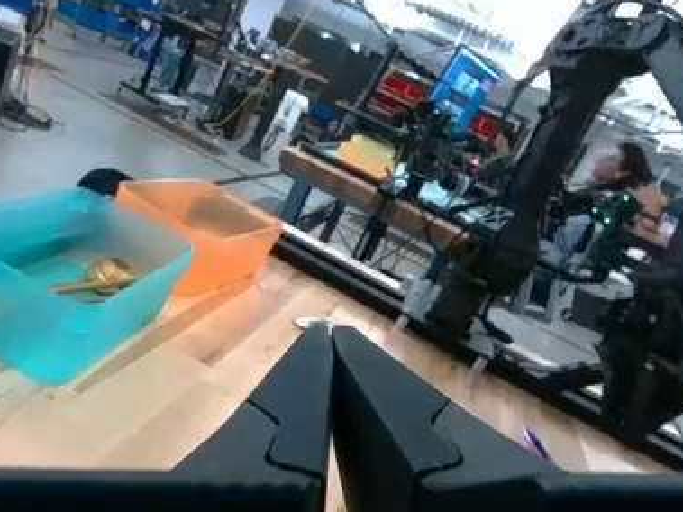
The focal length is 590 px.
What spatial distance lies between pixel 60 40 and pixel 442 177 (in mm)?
4782

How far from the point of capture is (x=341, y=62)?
15.615 feet

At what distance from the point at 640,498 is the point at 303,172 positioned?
185.3 centimetres

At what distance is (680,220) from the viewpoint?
1.768ft

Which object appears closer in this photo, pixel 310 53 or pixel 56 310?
pixel 56 310

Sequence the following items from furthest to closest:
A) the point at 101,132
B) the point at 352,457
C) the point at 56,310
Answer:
1. the point at 101,132
2. the point at 56,310
3. the point at 352,457

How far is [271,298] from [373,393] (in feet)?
1.928

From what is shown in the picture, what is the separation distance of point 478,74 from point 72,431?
2.891m

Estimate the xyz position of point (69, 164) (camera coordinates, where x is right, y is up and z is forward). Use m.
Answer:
(-1.686, 0.564, 3.454)

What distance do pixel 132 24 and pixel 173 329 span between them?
217.65 inches

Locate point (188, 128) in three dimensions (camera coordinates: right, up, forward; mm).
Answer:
(-1422, 1173, 5275)

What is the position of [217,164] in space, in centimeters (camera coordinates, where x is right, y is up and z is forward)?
(-106.3, 77.2, 487.7)

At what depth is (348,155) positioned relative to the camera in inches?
84.73

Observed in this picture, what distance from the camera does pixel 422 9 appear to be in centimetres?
478.0

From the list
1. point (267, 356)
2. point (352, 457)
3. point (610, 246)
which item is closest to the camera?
point (352, 457)

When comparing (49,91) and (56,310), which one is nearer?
(56,310)

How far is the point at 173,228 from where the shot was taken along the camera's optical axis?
54.1 cm

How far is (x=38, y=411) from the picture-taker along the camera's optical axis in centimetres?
32.9

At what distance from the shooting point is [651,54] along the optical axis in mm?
627

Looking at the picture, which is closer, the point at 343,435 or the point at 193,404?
the point at 343,435

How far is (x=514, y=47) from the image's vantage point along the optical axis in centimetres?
477.8

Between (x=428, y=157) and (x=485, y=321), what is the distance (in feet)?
3.988

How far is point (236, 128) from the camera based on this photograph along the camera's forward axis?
209.34 inches
